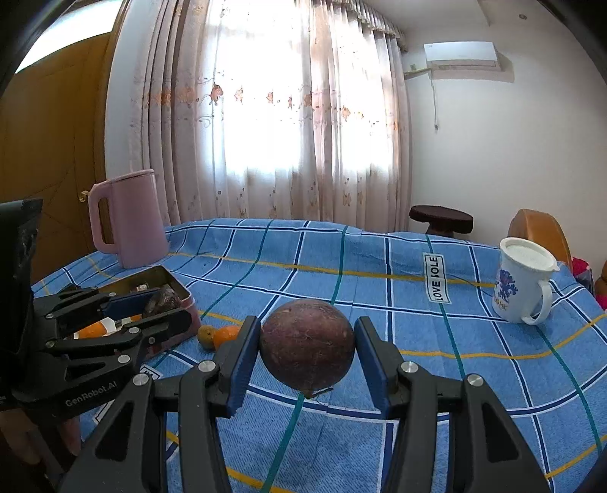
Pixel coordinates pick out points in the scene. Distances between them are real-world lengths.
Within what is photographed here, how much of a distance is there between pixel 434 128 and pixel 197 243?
8.126ft

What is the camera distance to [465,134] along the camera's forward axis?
1639mm

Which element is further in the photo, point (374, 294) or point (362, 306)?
point (374, 294)

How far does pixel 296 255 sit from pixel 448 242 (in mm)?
270

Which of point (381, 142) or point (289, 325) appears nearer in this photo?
point (289, 325)

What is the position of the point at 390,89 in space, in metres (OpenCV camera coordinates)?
(0.812, -1.649, 1.674)

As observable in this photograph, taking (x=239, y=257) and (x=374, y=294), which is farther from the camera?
(x=239, y=257)

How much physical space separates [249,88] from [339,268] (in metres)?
1.218

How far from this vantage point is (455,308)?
27.0 cm

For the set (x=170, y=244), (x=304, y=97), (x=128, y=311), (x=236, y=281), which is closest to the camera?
(x=128, y=311)

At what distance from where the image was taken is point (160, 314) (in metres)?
0.131

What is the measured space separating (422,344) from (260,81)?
1436mm

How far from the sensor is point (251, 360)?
0.312 feet

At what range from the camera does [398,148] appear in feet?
6.396

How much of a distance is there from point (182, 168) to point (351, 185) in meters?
1.226

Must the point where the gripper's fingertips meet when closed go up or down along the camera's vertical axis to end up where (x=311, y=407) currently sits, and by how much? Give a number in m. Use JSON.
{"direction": "down", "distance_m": 0.083}

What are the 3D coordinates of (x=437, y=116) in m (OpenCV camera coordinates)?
(1.355, -1.492, 1.775)

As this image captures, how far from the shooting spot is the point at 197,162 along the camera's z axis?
977mm

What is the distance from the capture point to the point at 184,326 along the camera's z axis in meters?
0.144

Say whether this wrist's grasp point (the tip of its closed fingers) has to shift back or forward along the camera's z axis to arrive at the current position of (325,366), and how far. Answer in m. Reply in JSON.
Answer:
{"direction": "back", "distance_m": 0.033}

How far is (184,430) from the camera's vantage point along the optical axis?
0.044 metres

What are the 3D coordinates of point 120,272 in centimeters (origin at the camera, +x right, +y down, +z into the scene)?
(-41.8, 2.6, 39.9)

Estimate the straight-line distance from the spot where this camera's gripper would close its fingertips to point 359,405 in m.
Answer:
0.096

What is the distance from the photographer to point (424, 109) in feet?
6.035

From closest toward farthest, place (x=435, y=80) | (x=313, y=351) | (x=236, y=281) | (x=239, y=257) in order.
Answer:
(x=313, y=351) < (x=236, y=281) < (x=239, y=257) < (x=435, y=80)

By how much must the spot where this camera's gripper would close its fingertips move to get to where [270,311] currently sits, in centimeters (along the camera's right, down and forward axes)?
(-4.6, 2.7, 15.7)

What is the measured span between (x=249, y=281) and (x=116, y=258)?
414 millimetres
